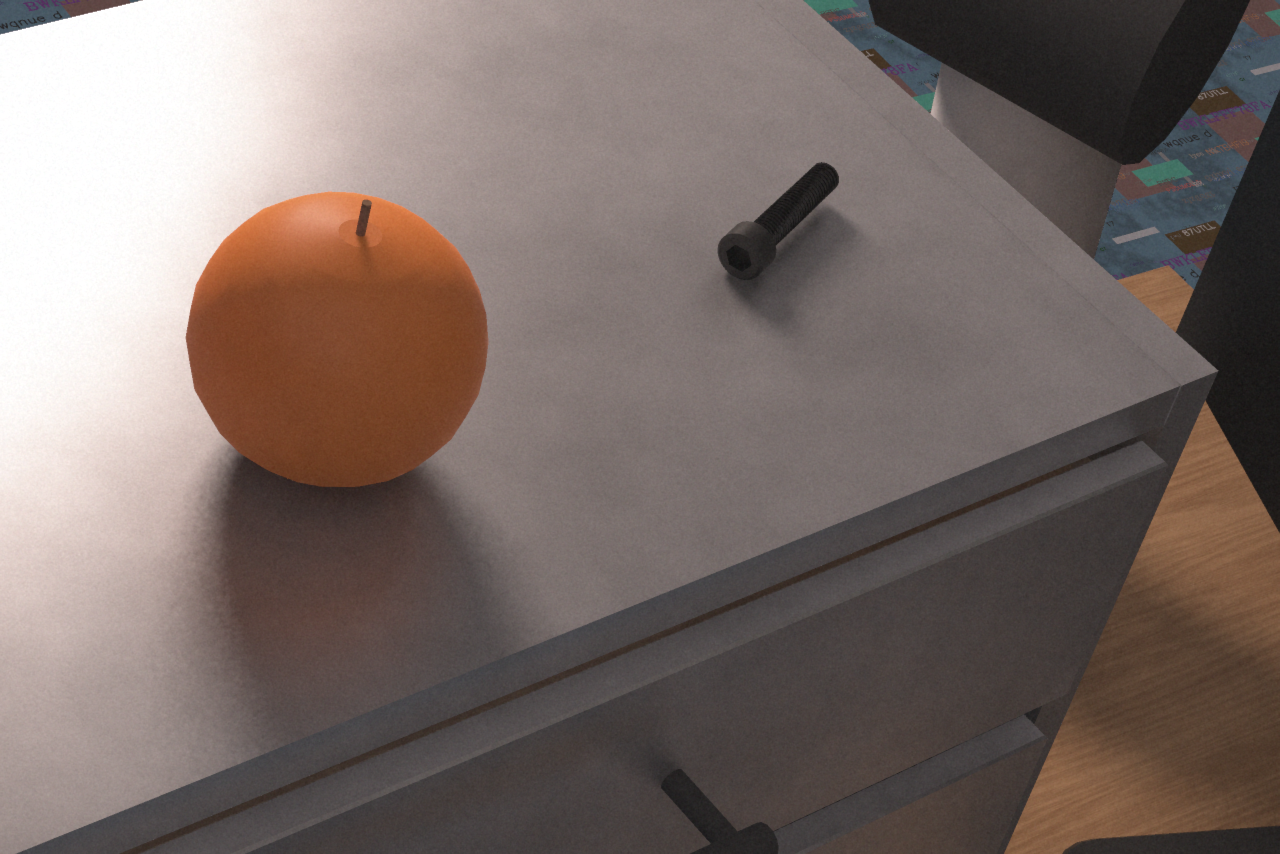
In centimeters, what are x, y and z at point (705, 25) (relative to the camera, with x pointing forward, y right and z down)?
(108.8, 2.1, -13.1)

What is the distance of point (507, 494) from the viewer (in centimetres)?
90.0

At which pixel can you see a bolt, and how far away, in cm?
[774, 224], 99.6 cm

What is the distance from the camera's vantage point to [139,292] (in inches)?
36.52

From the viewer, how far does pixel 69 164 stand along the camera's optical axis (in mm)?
963

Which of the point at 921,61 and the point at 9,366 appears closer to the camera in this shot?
the point at 9,366

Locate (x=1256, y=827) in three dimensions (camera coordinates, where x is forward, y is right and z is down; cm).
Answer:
(141.0, 26.1, 16.9)

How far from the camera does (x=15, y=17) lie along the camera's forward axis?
10.547ft

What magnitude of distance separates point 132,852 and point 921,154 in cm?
33.5

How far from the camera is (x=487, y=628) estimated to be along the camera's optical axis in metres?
0.860

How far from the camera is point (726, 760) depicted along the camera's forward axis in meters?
0.945

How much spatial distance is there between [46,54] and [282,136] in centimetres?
7.6

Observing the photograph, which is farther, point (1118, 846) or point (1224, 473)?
point (1224, 473)

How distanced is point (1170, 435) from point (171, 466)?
31.8cm

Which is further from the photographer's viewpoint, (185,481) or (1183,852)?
(1183,852)

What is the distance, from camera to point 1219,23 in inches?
48.65

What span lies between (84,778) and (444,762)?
0.324ft

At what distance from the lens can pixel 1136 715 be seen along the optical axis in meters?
1.458
